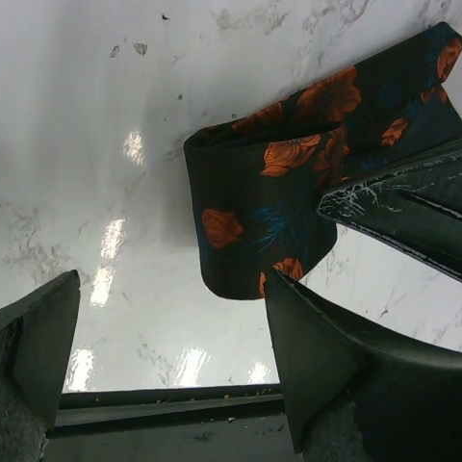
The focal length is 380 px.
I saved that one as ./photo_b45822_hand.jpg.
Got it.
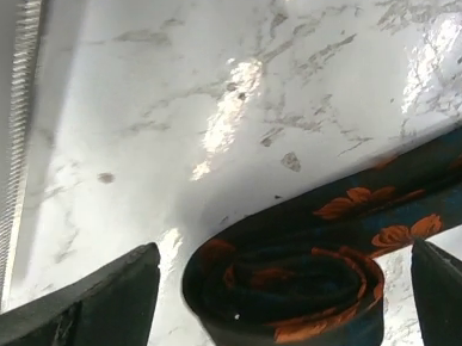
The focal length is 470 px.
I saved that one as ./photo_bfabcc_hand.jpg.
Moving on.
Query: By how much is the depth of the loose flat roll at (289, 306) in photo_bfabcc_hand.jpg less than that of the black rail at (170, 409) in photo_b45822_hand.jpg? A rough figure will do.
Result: 7 centimetres.
